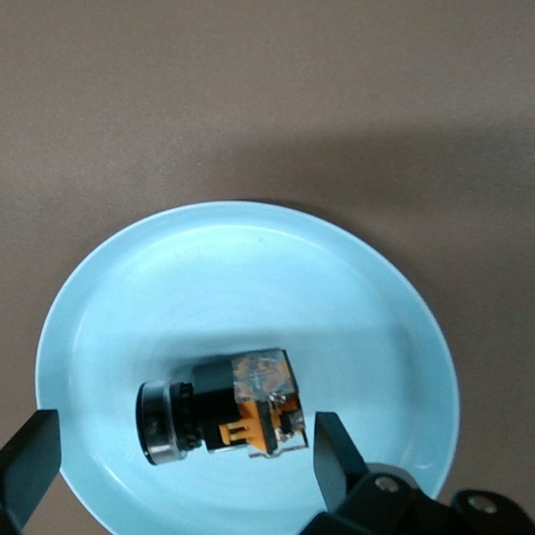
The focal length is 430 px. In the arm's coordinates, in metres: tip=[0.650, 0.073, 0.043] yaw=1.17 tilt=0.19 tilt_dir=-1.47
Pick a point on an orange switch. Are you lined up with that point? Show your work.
Orange switch: pixel (222, 407)
Going straight down, the gripper lands at: (192, 423)
Error right in the image ~ 0.012 m
Error up in the image ~ 0.007 m
Image right, in the arm's axes = (cos(yaw), sin(yaw)) = (cos(1.17), sin(1.17)) = (0.390, 0.921)
Image up, in the arm's axes = (-sin(yaw), cos(yaw)) = (-0.921, 0.390)
Move = error right * image right + error up * image up = 0.012 * (0.390, 0.921) + 0.007 * (-0.921, 0.390) = (-0.002, 0.014) m
New position = tip + move = (0.650, 0.073) + (-0.002, 0.014) = (0.648, 0.087) m
Distance to move = sqrt((-0.002)**2 + 0.014**2) = 0.014 m
Lined up (within 0.02 m)? 0.014 < 0.02, so yes
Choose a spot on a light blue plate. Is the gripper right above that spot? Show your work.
Light blue plate: pixel (188, 268)
Going straight down, the gripper lands at: (192, 423)
Error right in the image ~ -0.007 m
Error up in the image ~ 0.058 m
Image right, in the arm's axes = (cos(yaw), sin(yaw)) = (cos(1.17), sin(1.17)) = (0.390, 0.921)
Image up, in the arm's axes = (-sin(yaw), cos(yaw)) = (-0.921, 0.390)
Move = error right * image right + error up * image up = -0.007 * (0.390, 0.921) + 0.058 * (-0.921, 0.390) = (-0.056, 0.016) m
New position = tip + move = (0.650, 0.073) + (-0.056, 0.016) = (0.594, 0.089) m
Distance to move = sqrt((-0.056)**2 + 0.016**2) = 0.058 m
Lined up (within 0.02 m)? 0.058 >= 0.02, so no
